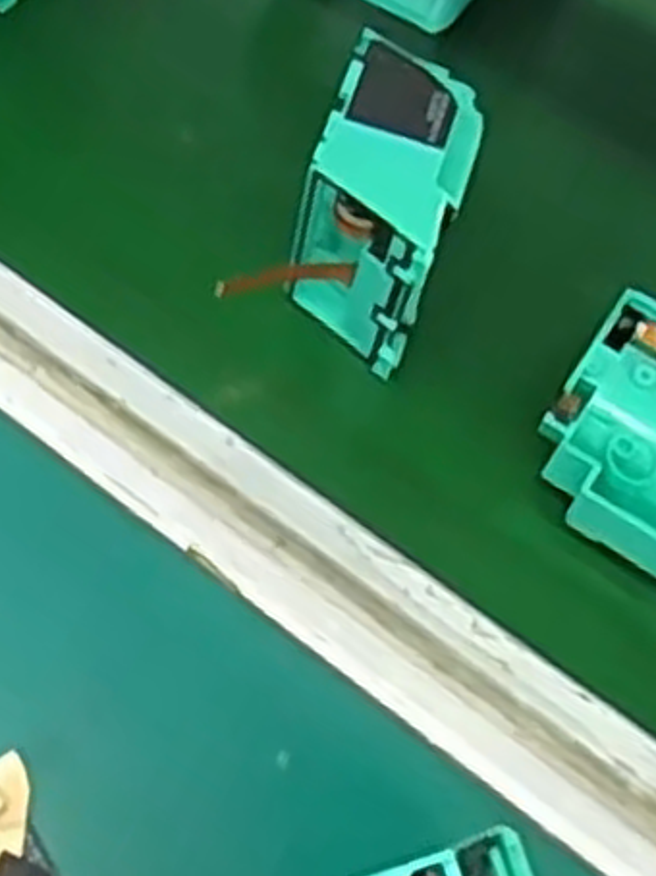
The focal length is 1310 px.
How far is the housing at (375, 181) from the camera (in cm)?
39.7
